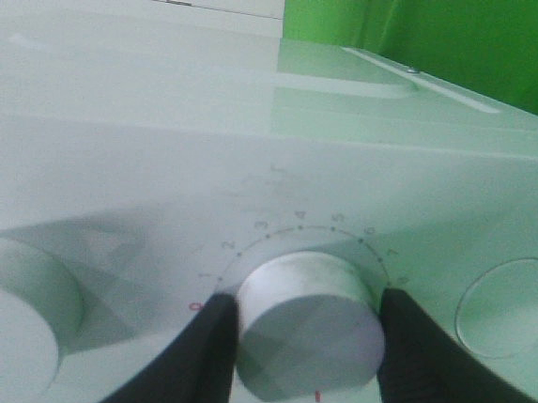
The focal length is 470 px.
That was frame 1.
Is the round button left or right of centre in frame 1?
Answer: Right
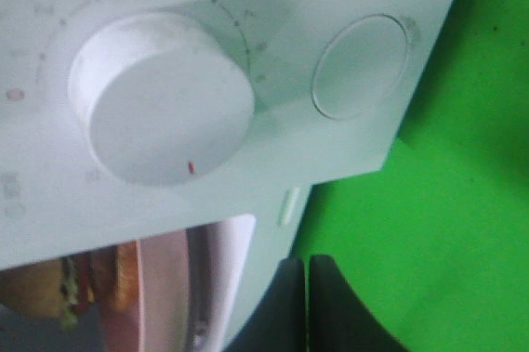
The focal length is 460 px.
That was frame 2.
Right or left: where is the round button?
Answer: Left
